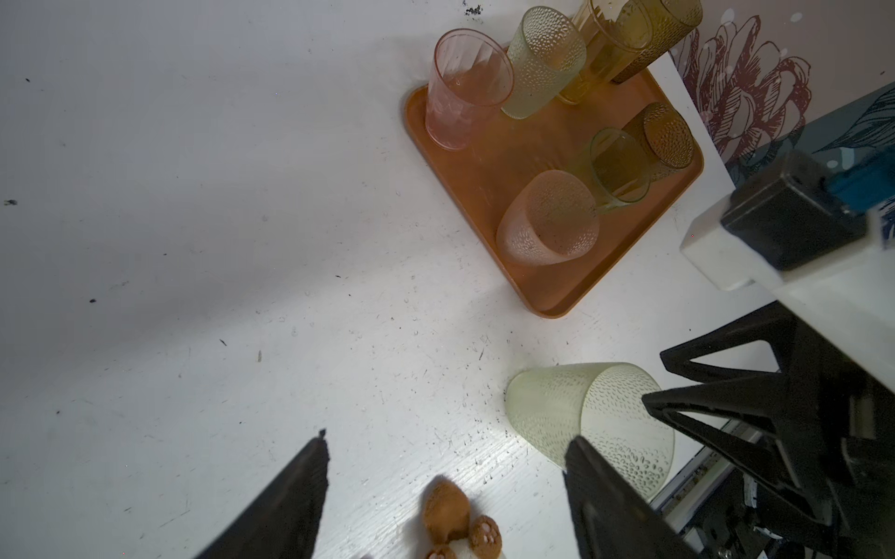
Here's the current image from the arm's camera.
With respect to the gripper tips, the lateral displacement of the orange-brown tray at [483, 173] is 4.5 cm to the right.
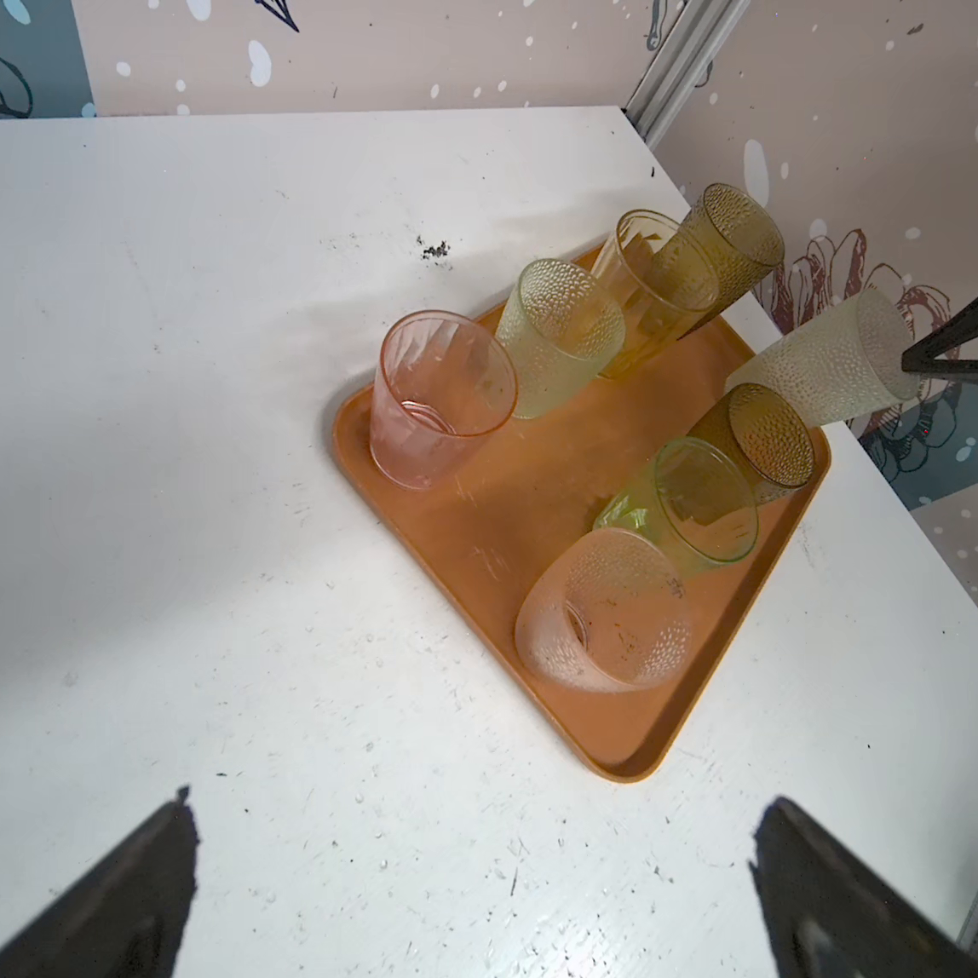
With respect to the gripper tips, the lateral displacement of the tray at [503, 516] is 2.2 cm to the right.
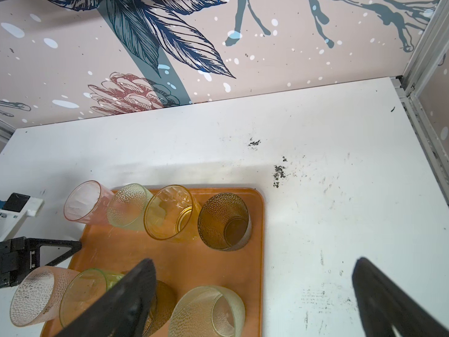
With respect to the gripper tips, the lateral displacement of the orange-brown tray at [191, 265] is 11.2 cm to the left.
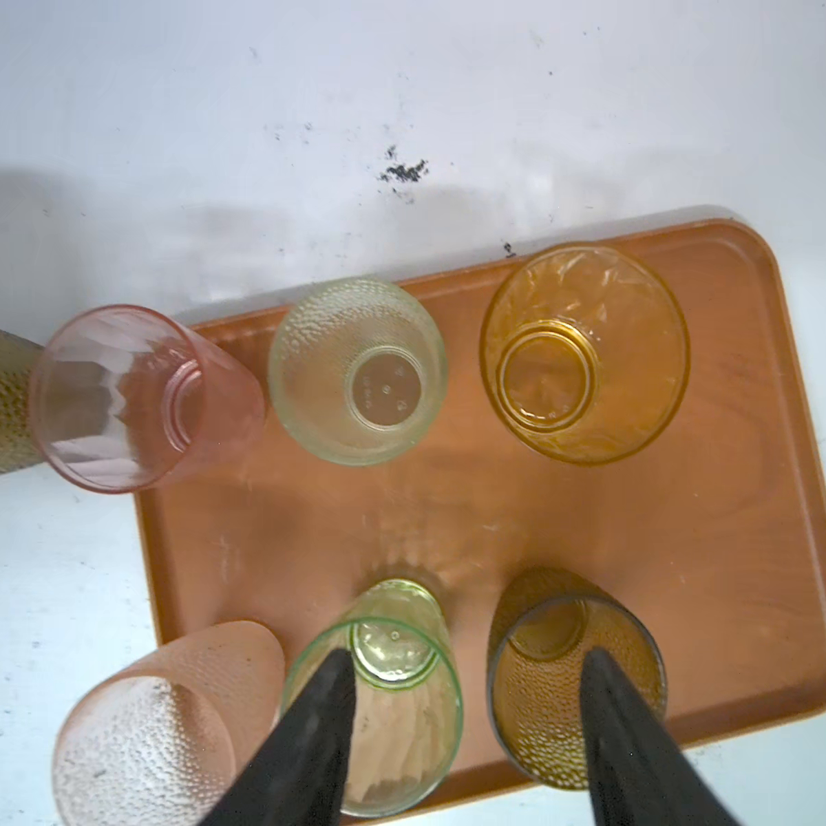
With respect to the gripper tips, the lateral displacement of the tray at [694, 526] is 13.3 cm to the right.
